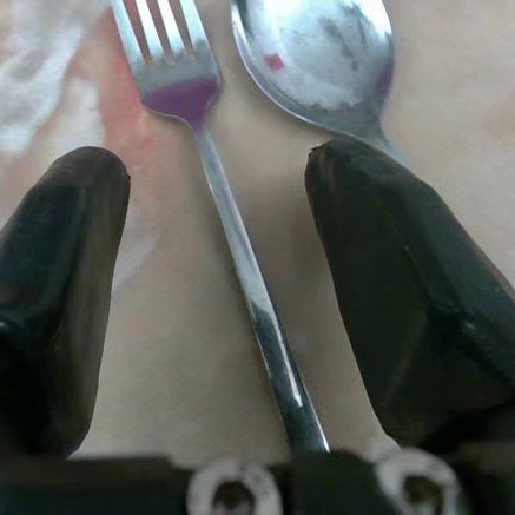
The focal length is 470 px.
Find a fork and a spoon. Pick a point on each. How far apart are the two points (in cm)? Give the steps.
Fork: at (179, 79), depth ≈ 13.1 cm
Spoon: at (312, 34), depth ≈ 11.9 cm
Gap in the image plane ≈ 3.5 cm
Depth gap = 13.1 − 11.9 = 1.2 cm
Straight-line distance = √(gap in the image plane² + depth gap²) = √(3.5² + 1.2²) = 3.7 cm
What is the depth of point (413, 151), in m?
0.12
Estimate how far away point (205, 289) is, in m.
0.11
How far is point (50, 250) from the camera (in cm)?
6.0
